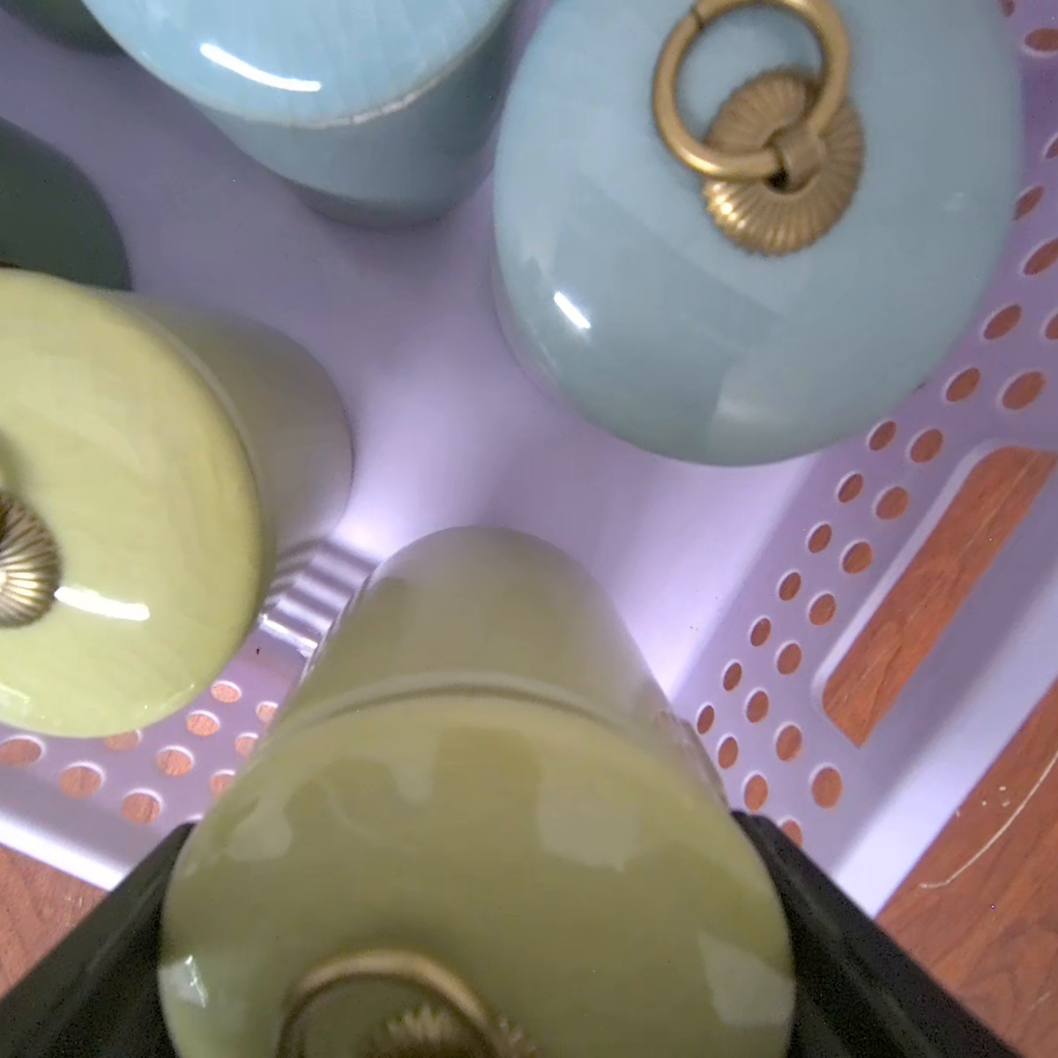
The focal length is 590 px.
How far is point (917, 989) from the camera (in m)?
0.066
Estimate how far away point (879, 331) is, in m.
0.087
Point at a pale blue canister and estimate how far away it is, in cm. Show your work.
Location: (733, 310)
Edges: (496, 232), (1006, 232)
Size in pixels = 1006 - 496 = 510 px
Actual size ≈ 7.3 cm
Distance from the camera = focal length × actual size / size in pixels = 590 × 7.3 / 510 = 8.4 cm
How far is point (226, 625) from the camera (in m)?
0.101
